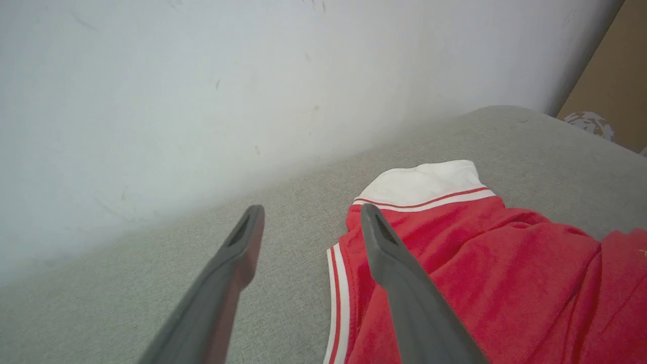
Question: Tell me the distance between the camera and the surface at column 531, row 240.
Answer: ~21.3 cm

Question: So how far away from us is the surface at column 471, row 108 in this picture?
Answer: ~62.8 cm

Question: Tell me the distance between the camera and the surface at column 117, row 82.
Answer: ~31.1 cm

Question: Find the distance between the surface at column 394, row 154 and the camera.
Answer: ~40.5 cm

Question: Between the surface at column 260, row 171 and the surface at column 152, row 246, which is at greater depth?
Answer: the surface at column 260, row 171

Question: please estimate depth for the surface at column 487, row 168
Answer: ~35.4 cm

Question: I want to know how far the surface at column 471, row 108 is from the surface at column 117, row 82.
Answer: ~71.9 cm

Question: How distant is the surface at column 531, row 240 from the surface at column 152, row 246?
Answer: ~39.5 cm

